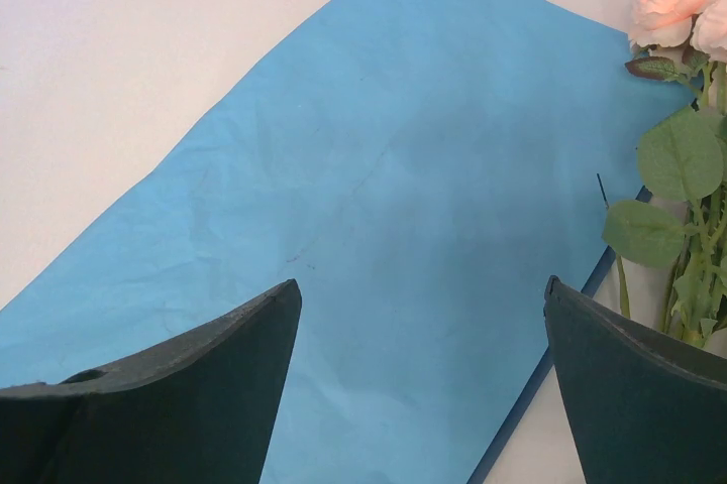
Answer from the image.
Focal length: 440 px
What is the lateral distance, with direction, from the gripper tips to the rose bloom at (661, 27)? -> 14.1 centimeters right.
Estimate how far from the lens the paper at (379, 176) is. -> Around 26.6 centimeters.
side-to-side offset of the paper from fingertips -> 2.7 centimeters left.
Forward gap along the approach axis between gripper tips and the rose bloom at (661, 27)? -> Around 17.6 centimeters.
